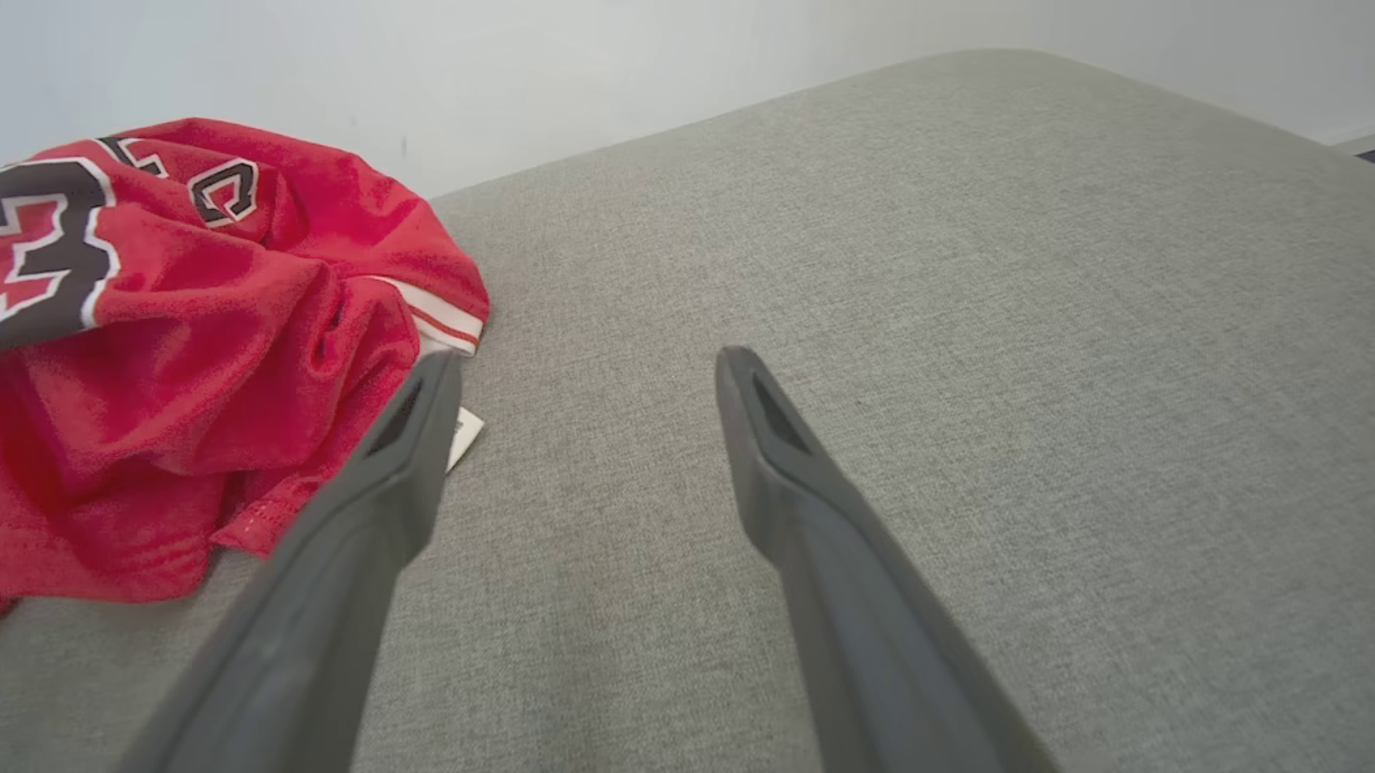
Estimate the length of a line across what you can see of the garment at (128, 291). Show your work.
Physical size ≈ 13.8 cm
Edge pixels: (84, 141), (208, 555)
Size in pixels = √((208 - 84)² + (555 - 141)²) = 432 px
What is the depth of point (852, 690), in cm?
6.3
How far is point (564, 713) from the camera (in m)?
0.15
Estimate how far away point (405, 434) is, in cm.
8.8
